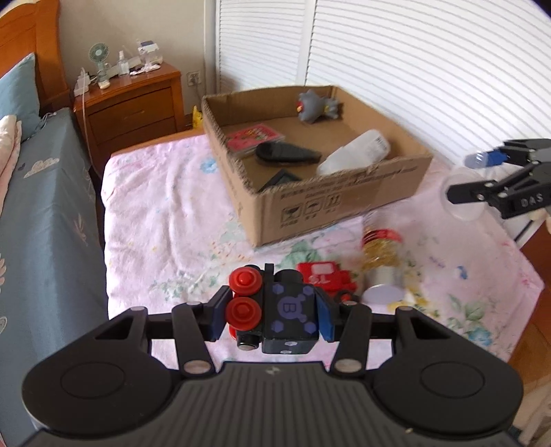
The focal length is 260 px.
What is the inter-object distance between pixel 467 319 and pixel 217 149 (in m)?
0.357

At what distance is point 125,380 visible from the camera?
1.92 inches

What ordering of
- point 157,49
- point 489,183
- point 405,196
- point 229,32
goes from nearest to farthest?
1. point 489,183
2. point 405,196
3. point 157,49
4. point 229,32

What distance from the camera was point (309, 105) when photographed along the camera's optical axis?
388 mm

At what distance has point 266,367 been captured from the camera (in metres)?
0.060

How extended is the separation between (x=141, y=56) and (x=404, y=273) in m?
1.336

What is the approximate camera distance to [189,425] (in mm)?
40

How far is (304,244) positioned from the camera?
0.873ft

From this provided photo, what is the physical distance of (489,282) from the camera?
0.242 m

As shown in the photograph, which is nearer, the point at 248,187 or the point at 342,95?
the point at 248,187

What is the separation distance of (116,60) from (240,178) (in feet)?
4.278

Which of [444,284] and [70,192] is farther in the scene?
[70,192]

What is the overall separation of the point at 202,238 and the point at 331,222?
14.3 cm

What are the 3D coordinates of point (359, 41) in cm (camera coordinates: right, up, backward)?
(23.4, 51.3, -52.6)

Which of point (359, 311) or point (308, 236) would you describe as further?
point (308, 236)

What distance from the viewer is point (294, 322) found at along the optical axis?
0.122m

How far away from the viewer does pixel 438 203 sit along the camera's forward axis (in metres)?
0.330

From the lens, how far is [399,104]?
0.537 metres

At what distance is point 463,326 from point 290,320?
0.739ft

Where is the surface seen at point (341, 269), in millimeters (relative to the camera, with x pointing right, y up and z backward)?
(70, -39, -252)

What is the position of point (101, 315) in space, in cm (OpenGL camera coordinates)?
(-34.4, -16.9, -41.0)

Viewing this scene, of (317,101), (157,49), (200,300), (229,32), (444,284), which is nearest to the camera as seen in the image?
(200,300)

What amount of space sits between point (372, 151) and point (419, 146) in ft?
0.298
